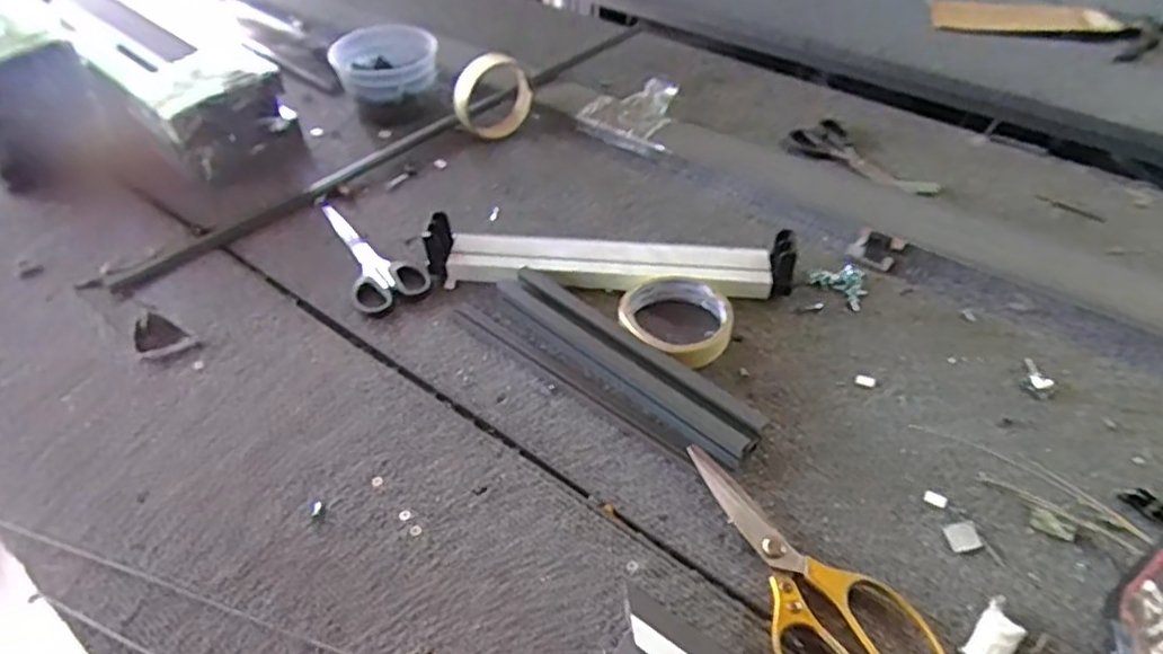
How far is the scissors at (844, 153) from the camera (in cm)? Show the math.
Edges: (787, 133), (941, 188)
Actual size across the view ~ 17.0 cm
Size in pixels = sqrt((941 - 787)**2 + (188 - 133)**2) = 164 px
Focal length ~ 730 px
Depth = focal length * actual size / size in pixels = 730 * 17.0 / 164 = 75.7 cm
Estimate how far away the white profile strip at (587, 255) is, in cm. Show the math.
Edges: (424, 248), (795, 267)
Actual size across the view ~ 31.5 cm
Size in pixels = sqrt((795 - 424)**2 + (267 - 248)**2) = 371 px
Depth = focal length * actual size / size in pixels = 730 * 31.5 / 371 = 62.0 cm
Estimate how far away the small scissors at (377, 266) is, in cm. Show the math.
Edges: (319, 205), (432, 284)
Actual size across the view ~ 12.3 cm
Size in pixels = sqrt((432 - 319)**2 + (284 - 205)**2) = 138 px
Depth = focal length * actual size / size in pixels = 730 * 12.3 / 138 = 65.1 cm
